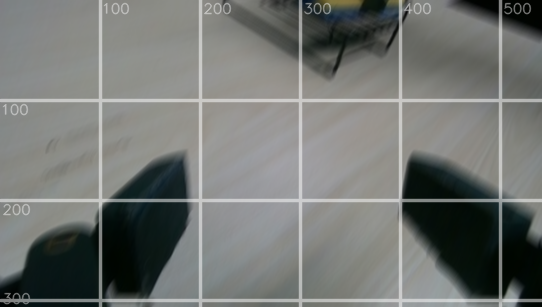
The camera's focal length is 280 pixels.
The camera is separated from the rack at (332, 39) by 29.6cm.
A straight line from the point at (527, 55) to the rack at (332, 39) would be 32.5cm long.
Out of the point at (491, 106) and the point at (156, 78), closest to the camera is the point at (156, 78).
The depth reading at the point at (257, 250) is 15.9cm.
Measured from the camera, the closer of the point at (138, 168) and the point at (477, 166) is the point at (138, 168).
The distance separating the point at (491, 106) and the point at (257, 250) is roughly 30.0cm.
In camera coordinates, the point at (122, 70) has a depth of 25.1cm.
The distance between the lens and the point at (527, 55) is 40.2cm.
